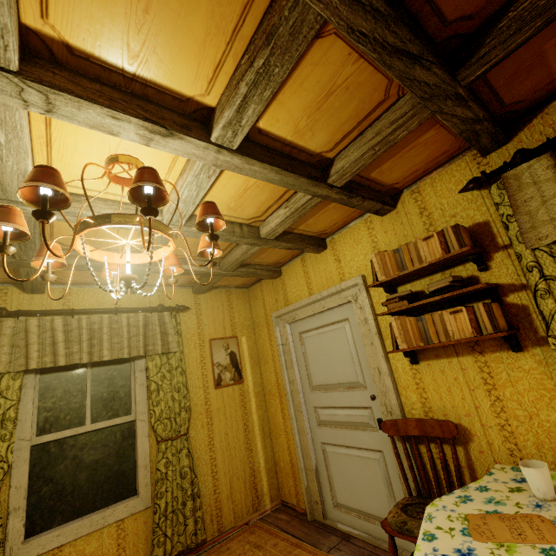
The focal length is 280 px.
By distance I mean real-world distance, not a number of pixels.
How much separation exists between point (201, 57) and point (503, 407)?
259cm

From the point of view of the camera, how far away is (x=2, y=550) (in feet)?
6.92

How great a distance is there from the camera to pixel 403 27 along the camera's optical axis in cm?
104

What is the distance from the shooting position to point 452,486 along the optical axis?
2.03m

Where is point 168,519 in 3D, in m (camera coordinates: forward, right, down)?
(2.72, -1.07, 2.36)

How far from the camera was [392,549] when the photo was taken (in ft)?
5.87

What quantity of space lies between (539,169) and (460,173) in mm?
549

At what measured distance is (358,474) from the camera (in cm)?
272

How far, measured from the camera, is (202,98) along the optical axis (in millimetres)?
1297

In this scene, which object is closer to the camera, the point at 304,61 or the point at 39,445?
the point at 304,61

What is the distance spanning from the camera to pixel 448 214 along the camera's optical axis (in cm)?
212

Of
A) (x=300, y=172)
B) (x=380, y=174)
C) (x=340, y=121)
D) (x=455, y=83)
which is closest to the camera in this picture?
(x=455, y=83)

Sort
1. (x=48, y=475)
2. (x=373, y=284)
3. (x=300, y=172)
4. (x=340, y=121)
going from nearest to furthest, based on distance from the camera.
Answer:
(x=340, y=121) → (x=300, y=172) → (x=373, y=284) → (x=48, y=475)

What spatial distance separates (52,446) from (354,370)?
2.94m

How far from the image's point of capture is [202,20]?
1014 millimetres

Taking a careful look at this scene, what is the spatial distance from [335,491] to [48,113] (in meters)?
3.76

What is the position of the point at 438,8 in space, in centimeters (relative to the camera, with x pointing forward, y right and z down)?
(112, 64, -108)

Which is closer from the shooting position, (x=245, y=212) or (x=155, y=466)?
(x=245, y=212)

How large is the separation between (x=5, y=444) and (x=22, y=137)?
2526mm

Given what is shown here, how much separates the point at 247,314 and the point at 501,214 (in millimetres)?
3241

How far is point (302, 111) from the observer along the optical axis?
4.81ft

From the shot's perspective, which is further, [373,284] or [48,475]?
[48,475]

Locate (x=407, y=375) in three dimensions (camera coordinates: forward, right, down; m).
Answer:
(2.32, 1.08, 0.82)
